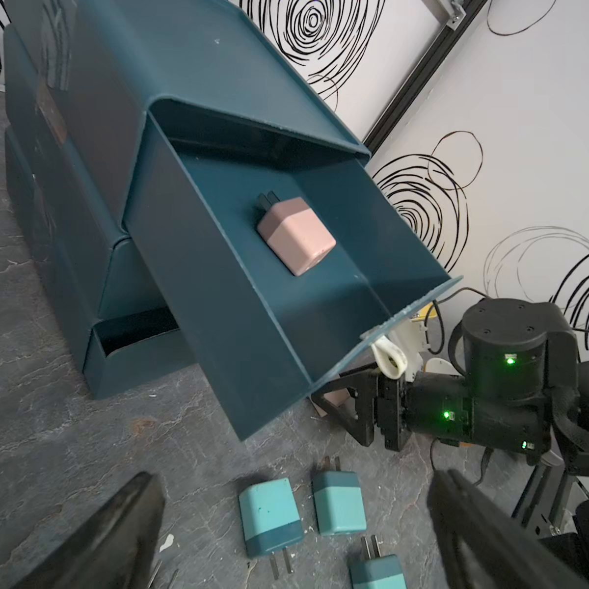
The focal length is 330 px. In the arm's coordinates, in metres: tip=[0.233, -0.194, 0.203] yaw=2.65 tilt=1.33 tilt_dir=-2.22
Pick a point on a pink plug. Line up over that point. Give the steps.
Pink plug: at (297, 234)
Going straight down, the gripper lands at: (130, 586)
Offset right in the picture: about 0.016 m
Offset up in the picture: about 0.161 m
Picture right, in the arm's axes = (cos(yaw), sin(yaw)) = (cos(2.65), sin(2.65)) = (-0.882, 0.472)
Picture up, in the arm's axes = (-sin(yaw), cos(yaw)) = (-0.472, -0.882)
Move = offset right * picture right + offset up * picture up = 0.016 * (-0.882, 0.472) + 0.161 * (-0.472, -0.882) = (-0.090, -0.134) m
Target = tip + move = (0.233, -0.194) + (-0.090, -0.134) = (0.143, -0.328) m
Length of the move = sqrt((-0.090)^2 + (-0.134)^2) = 0.161 m
Lined up already (within 0.02 m)? 0.161 >= 0.02, so no
